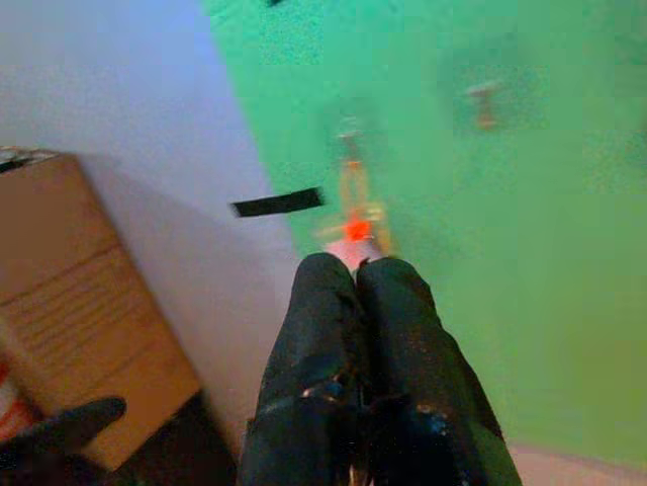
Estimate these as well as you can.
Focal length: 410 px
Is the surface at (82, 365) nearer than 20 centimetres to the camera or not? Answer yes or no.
No
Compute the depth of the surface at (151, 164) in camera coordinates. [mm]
Depth: 512 millimetres.
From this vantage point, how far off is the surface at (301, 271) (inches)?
I'd say 3.5 inches.
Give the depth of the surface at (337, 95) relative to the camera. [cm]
Depth: 32.8 centimetres.
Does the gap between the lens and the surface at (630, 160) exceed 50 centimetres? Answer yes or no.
No
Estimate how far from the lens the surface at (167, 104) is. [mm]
Roughly 447 millimetres from the viewpoint.
